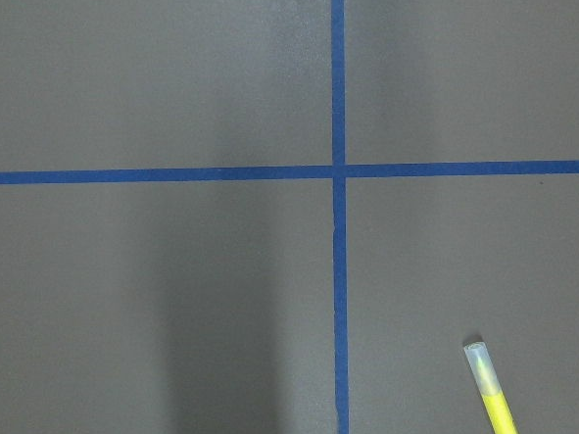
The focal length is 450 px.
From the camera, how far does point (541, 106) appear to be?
343 millimetres

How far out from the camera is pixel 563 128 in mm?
342

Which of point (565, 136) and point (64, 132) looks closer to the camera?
point (565, 136)

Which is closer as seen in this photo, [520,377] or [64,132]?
[520,377]

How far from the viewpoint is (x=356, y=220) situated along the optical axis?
0.351 meters

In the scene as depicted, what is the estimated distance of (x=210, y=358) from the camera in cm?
35.6

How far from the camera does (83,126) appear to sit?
14.39 inches

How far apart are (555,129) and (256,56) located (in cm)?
23.8

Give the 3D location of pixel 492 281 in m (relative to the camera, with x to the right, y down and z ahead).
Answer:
(0.155, 0.049, 0.344)

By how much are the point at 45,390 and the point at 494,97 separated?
0.422 meters

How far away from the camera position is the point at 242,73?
35.8 cm

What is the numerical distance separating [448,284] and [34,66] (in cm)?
37.4

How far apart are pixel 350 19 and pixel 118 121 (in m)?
0.202

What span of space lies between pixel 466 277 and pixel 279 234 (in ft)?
0.483

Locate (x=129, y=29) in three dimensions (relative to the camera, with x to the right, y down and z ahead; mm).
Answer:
(-129, -151, 365)

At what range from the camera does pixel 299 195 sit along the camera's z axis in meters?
0.354

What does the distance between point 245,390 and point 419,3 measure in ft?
1.087

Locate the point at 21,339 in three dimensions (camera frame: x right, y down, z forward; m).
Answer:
(-0.216, 0.099, 0.365)

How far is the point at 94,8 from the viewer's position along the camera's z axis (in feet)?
1.206

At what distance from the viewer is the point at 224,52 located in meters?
0.360
